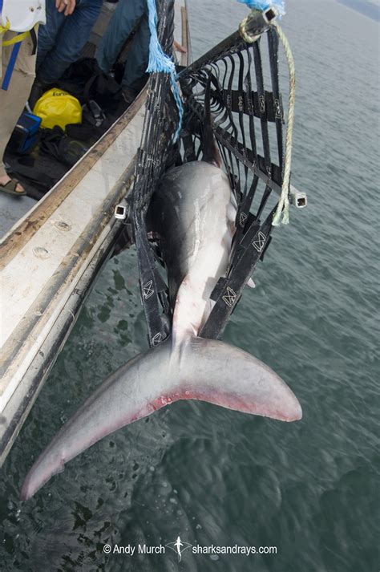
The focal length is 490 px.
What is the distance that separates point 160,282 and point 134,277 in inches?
108

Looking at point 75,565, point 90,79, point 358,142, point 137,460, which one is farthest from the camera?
point 358,142

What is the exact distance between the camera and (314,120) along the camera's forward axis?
14750 mm

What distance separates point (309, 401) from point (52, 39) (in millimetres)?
4984

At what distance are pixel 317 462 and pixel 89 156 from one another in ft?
11.0

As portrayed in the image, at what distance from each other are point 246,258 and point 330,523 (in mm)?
2497

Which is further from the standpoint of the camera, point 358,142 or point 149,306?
point 358,142

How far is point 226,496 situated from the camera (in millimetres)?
3930

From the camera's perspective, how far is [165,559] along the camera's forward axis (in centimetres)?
341

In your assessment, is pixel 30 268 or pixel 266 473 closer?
pixel 30 268

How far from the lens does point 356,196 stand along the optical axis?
10914 mm

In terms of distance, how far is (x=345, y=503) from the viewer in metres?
4.20

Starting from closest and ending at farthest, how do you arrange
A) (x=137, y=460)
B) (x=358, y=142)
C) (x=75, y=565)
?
1. (x=75, y=565)
2. (x=137, y=460)
3. (x=358, y=142)

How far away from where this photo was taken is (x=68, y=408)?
12.6 ft

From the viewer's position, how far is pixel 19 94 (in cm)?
413

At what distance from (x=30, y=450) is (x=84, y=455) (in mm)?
433

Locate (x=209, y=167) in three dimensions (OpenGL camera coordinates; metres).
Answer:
(0.15, 0.90, -3.73)

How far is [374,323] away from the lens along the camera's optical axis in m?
6.87

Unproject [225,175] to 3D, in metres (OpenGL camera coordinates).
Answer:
(0.27, 0.84, -3.74)

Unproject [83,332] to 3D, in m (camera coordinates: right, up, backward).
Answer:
(-1.00, -0.44, -4.64)

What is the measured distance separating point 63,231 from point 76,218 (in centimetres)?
21

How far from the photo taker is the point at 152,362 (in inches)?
102

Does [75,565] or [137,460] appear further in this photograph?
[137,460]
